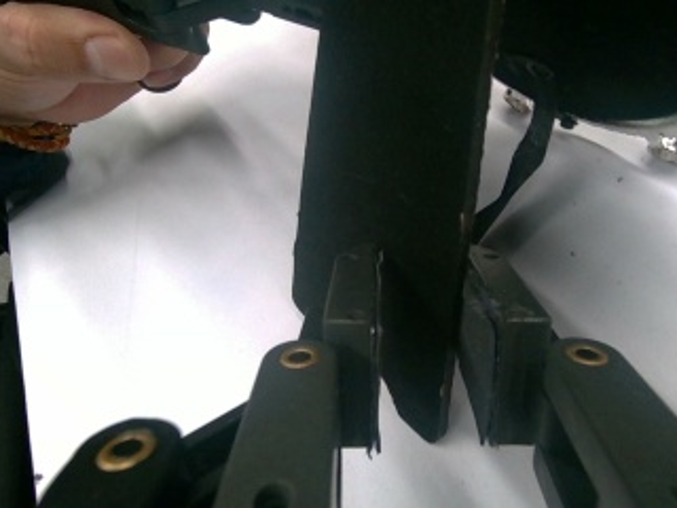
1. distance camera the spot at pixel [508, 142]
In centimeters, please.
~16.8 centimeters.
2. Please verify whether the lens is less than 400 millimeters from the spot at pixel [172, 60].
Yep.
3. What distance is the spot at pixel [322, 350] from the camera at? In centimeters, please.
~7.1 centimeters.
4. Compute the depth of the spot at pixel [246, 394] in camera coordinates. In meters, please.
~0.151 meters.
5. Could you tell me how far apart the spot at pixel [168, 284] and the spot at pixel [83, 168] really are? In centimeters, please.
~12.5 centimeters.
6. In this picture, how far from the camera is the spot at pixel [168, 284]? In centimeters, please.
~19.4 centimeters.
